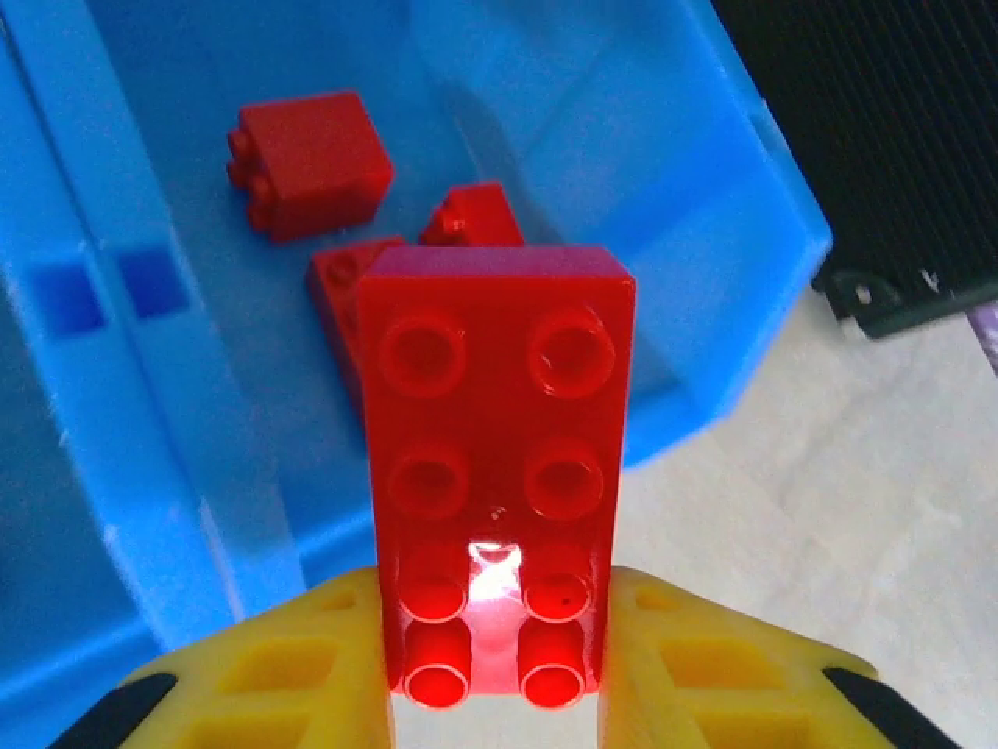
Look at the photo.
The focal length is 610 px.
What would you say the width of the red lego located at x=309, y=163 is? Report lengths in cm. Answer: 5.0 cm
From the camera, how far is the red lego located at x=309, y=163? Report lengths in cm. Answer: 18.3 cm
